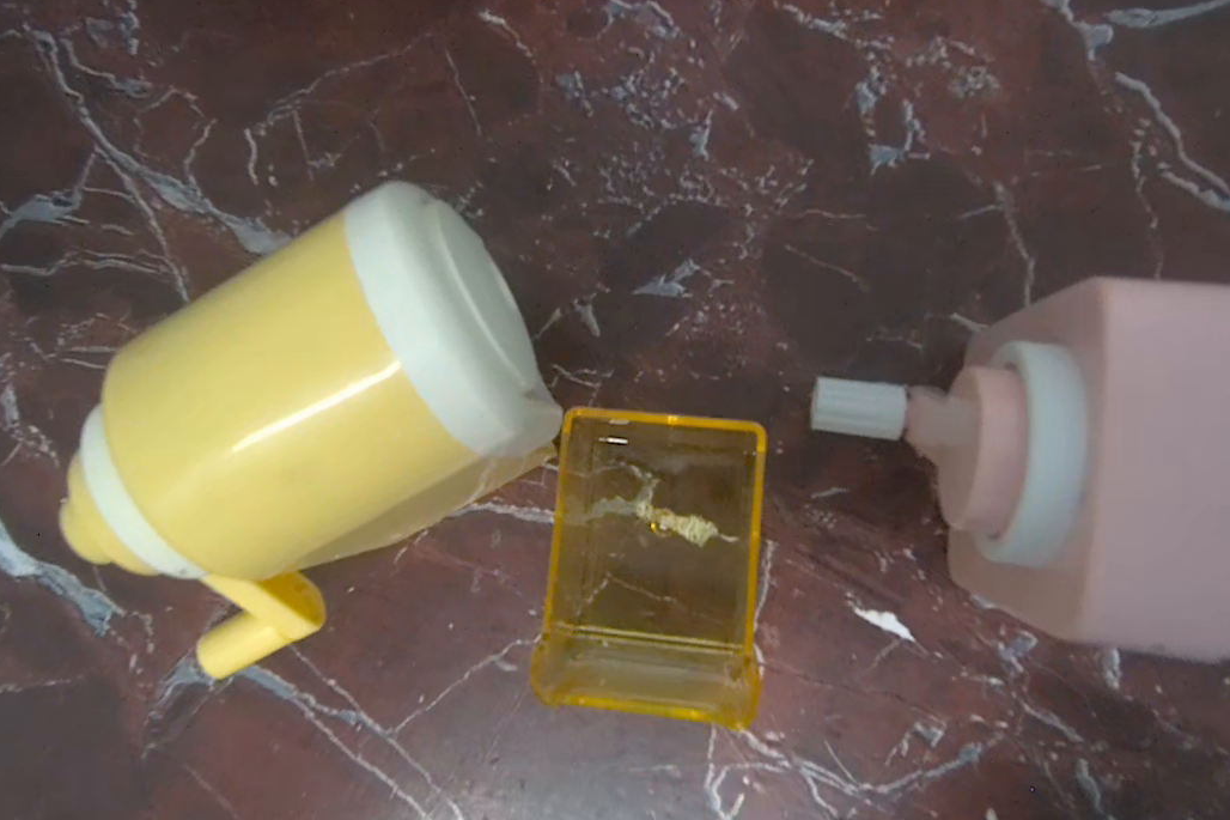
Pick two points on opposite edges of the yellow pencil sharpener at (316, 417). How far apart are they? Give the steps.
Physical size ≈ 8.1 cm
Opposite edges: (116, 565), (503, 279)
Apparent size = √((503 − 116)² + (565 − 279)²) = 481 px
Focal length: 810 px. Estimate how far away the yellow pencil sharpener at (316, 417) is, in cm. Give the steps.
Distance = focal length × physical size ÷ apparent size = 810 × 8.1 ÷ 481 = 13.6 cm
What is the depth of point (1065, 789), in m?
0.19
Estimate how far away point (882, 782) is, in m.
0.19
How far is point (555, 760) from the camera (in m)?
0.20
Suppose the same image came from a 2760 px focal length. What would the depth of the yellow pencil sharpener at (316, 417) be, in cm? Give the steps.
Distance = focal length × physical size ÷ apparent size = 2760 × 8.1 ÷ 481 = 46.5 cm
